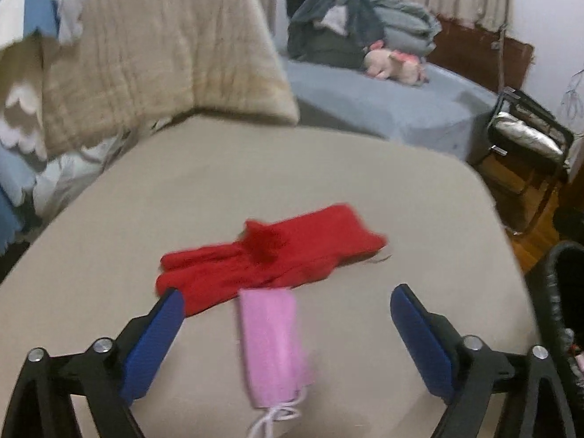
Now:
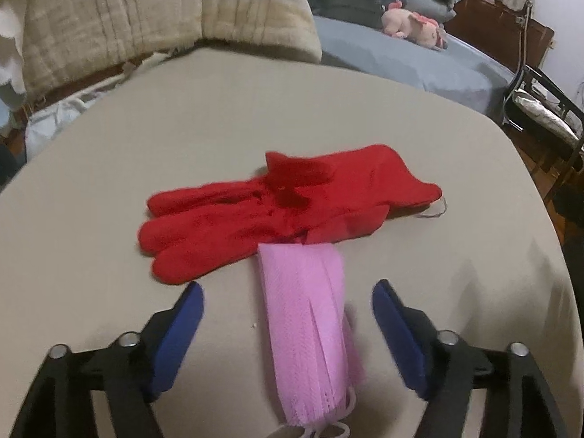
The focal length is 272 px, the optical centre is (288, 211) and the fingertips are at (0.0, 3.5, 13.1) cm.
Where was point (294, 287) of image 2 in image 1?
[261, 317]
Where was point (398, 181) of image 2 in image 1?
[348, 235]
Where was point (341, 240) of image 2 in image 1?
[298, 285]
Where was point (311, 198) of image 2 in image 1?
[277, 255]
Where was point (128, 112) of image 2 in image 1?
[136, 181]
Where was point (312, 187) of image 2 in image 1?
[278, 246]
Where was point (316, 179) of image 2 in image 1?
[281, 240]
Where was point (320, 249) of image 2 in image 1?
[280, 292]
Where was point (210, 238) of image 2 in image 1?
[205, 285]
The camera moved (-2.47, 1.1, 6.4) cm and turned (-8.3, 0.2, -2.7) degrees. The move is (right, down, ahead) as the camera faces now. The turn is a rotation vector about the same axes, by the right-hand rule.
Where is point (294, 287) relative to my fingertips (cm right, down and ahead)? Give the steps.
Same point in image 1: (261, 317)
Lens distortion: small
Without the rotation = (261, 317) rotated by (8.3, -0.2, 2.7) degrees = (257, 272)
Shift in x = 257 - 294 = -37 px
Pixels from centre = 257 - 288 = -31 px
Depth = (focal length * move right - pixels from centre * move ahead) / shift = (272 * (-2.47) - (-31) * 6.4) / (-37) = (-671.84 - (-198.4)) / (-37) = -473.44 / (-37) = 12.8 cm
Right of the camera = (x - centre x) * depth / focal length = (294 - 288) * 12.8 / 272 = 0.3 cm
Down from the camera = (y - centre y) * depth / focal length = (287 - 211) * 12.8 / 272 = 3.6 cm
Offset = (right, down, depth) - fingertips = (0.3, 3.6, 12.8) - (0.0, 3.5, 13.1) = (0.3, 0.1, -0.3) cm
Would closing now pinch that exact spot? yes
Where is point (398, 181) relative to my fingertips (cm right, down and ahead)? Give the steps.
Same point in image 1: (348, 235)
Lens distortion: too large to triangulate
Depth ~ 19.0 cm
Right of the camera ~ 8.2 cm
Down from the camera ~ -2.3 cm
Offset = (right, down, depth) - fingertips = (8.2, -2.3, 19.0) - (0.0, 3.5, 13.1) = (8.2, -5.8, 5.9) cm
Would closing now pinch that exact spot? no
